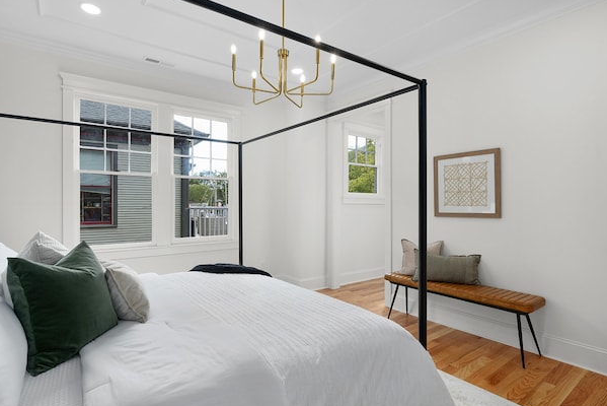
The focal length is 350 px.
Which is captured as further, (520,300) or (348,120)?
(348,120)

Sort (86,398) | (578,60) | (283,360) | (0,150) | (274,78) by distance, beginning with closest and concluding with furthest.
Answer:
(86,398), (283,360), (578,60), (0,150), (274,78)

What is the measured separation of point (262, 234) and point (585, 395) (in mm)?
3526

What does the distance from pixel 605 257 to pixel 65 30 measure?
4609mm

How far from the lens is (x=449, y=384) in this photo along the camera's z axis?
224cm

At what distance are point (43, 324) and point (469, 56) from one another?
361cm

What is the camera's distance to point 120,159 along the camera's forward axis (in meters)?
3.81

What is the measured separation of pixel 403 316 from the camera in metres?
3.63

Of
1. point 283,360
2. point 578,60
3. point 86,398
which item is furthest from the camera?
point 578,60

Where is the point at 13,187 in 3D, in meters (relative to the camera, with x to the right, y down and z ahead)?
(-2.58, -0.14, 3.08)

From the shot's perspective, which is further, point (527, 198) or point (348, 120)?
point (348, 120)

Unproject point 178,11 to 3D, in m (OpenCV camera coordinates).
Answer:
(-0.98, -1.50, 2.73)

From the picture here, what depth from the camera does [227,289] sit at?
196 cm

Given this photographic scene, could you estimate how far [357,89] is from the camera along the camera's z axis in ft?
14.3

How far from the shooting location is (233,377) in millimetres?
1030

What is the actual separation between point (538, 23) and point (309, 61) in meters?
2.03

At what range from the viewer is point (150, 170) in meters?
3.96

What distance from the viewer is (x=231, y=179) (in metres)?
4.45

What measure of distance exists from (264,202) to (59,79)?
101 inches

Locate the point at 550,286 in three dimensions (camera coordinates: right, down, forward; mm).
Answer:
(1916, 648, 2672)

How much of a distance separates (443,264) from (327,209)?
2026mm

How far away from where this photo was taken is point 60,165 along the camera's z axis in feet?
10.9

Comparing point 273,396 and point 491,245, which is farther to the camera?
point 491,245
